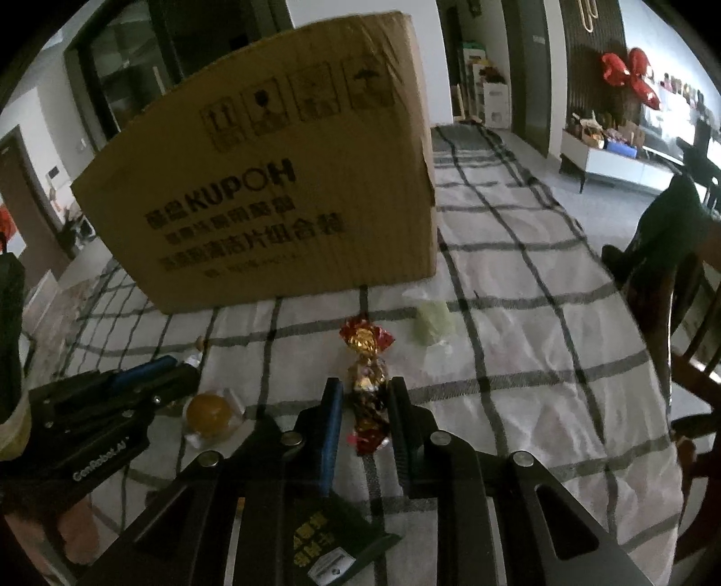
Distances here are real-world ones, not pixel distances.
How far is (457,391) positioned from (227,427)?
4.96 inches

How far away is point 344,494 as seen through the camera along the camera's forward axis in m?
0.105

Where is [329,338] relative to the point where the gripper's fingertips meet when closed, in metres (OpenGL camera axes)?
(-0.022, 0.020, -0.033)

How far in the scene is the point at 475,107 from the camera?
254.3cm

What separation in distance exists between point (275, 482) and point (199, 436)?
112 mm

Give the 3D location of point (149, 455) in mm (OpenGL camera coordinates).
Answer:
(-145, -98, -126)

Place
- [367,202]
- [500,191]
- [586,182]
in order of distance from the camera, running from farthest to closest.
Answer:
[586,182]
[500,191]
[367,202]

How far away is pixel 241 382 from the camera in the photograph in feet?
0.500

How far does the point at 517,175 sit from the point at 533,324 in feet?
0.670

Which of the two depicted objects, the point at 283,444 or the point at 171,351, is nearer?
the point at 283,444

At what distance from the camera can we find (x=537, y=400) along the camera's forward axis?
0.364 ft

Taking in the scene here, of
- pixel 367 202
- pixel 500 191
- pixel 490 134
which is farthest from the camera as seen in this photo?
pixel 490 134

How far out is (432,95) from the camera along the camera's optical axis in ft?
3.044

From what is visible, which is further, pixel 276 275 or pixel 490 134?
pixel 490 134

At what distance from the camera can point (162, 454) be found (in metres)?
0.126

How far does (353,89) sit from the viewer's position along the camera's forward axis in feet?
0.275

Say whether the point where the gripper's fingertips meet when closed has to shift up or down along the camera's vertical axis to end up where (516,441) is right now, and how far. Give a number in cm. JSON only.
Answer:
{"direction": "down", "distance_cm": 2.2}

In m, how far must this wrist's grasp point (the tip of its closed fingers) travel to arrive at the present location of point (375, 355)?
0.016

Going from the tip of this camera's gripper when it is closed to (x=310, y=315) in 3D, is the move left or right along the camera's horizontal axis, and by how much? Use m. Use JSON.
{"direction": "left", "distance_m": 0.036}

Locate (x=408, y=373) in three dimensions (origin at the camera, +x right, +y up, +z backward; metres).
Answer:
(0.022, -0.032, -0.138)

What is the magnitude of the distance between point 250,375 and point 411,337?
9.8 centimetres

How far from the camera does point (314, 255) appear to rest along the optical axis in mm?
157

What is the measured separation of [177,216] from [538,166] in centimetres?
252.3

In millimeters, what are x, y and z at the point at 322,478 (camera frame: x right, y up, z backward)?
(-11, -44, -62)

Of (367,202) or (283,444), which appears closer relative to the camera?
(283,444)

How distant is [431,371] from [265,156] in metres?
0.131

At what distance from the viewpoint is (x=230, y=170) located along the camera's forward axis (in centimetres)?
11.0
